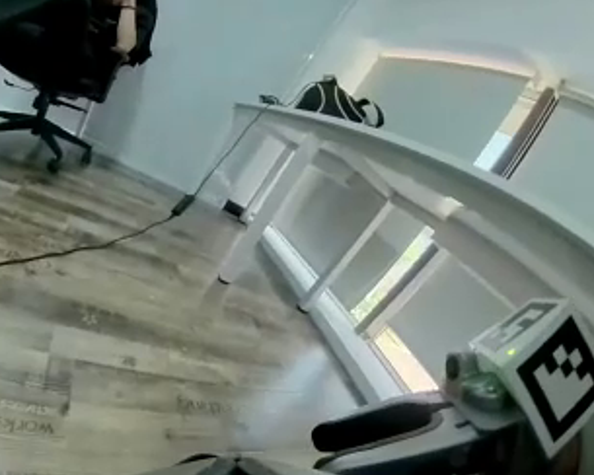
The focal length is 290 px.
I'd like the distance from the camera to the spot at pixel 203,429. (in m) 0.52 m
Guess how far the spot at pixel 187,106 is from the lens. (in m) 1.96 m
Give me the direct distance from the spot at pixel 143,195 to the spot at pixel 203,429. (in m) 1.42 m
